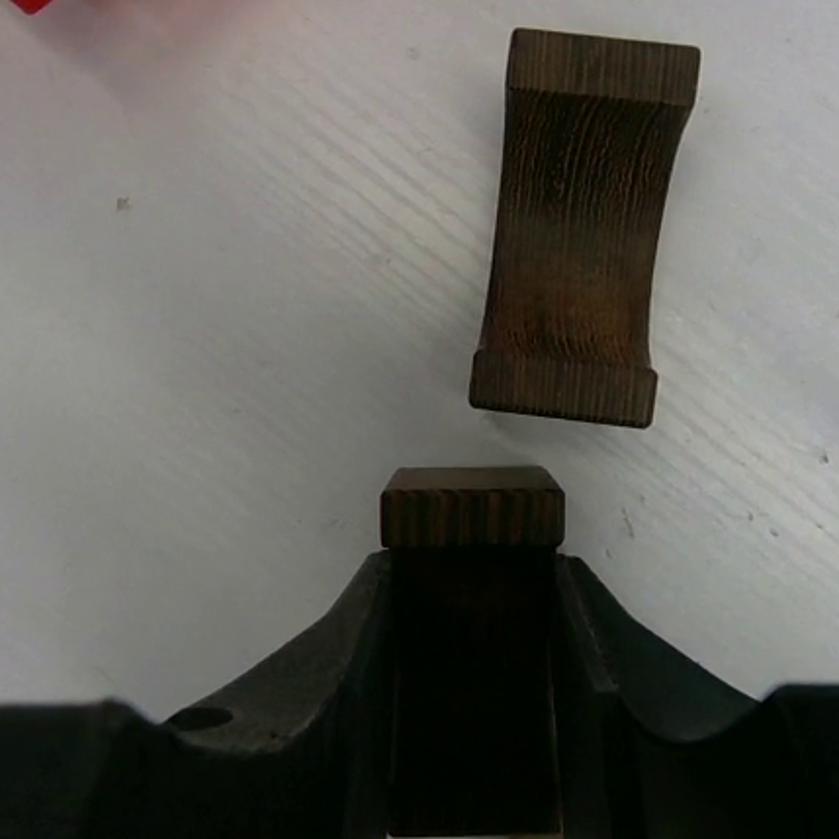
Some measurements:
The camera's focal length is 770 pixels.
[INFO] required jaw opening for the dark brown block located at (x=597, y=106) (cm): 3
[INFO] est. length of the dark brown block located at (x=597, y=106) (cm): 6
[INFO] the dark brown block located at (x=597, y=106) depth (from camera) (cm): 12
